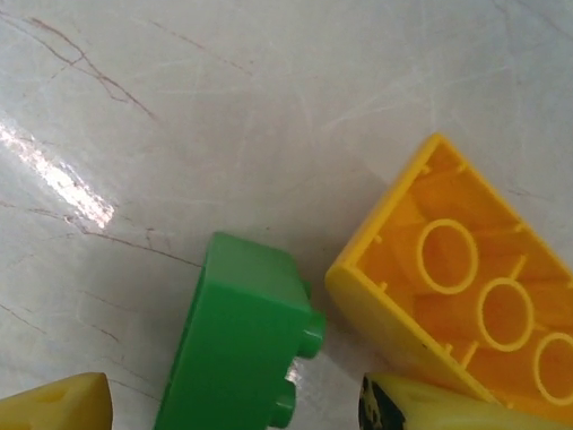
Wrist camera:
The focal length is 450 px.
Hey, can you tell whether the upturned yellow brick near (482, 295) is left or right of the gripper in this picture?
right
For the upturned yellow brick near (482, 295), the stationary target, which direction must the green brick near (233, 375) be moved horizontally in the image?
right
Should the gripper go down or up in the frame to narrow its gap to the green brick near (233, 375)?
up
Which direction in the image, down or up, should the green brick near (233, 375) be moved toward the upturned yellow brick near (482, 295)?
up
